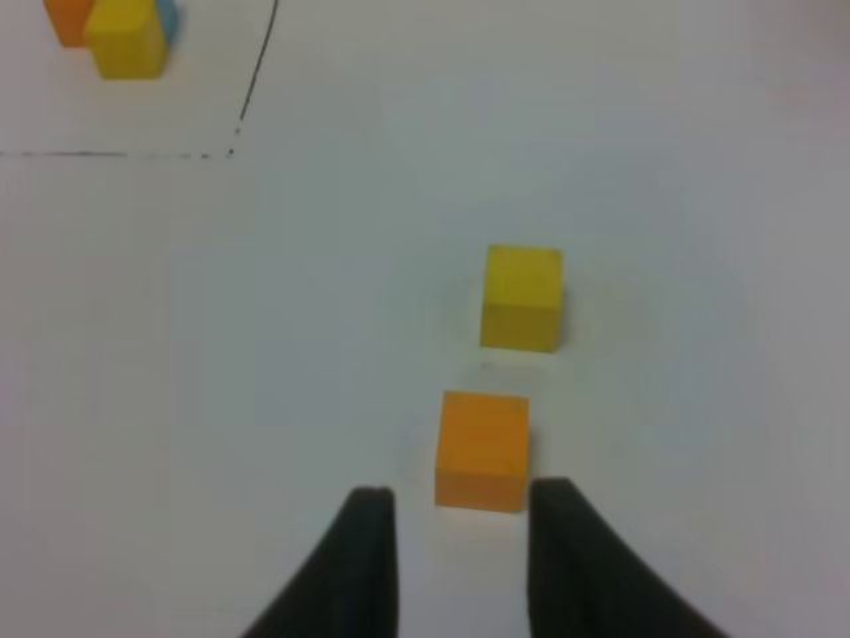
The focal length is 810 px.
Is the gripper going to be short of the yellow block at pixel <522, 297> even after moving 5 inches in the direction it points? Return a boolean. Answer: true
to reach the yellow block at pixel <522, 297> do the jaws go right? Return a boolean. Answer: true
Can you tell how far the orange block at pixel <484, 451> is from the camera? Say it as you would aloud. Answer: fourteen inches
